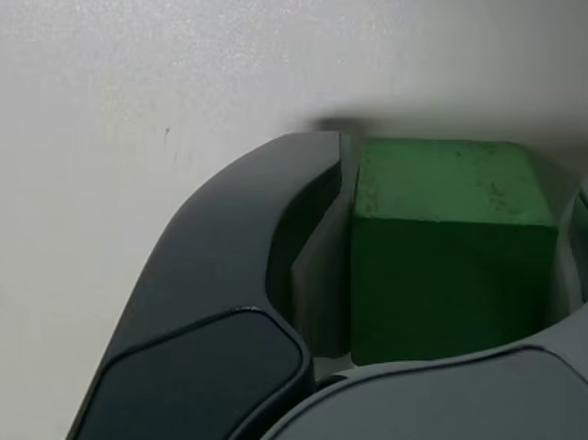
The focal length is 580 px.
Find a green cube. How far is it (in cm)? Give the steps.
Pixel: (456, 231)
Edge pixels: (351, 252), (553, 252)
Apparent span = 553 - 351 = 202 px
Actual span ≈ 3.7 cm
Depth = focal length · actual span / apparent span = 580 · 3.7 / 202 = 10.6 cm
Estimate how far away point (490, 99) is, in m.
0.131
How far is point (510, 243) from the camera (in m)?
0.105
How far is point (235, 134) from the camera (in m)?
0.143
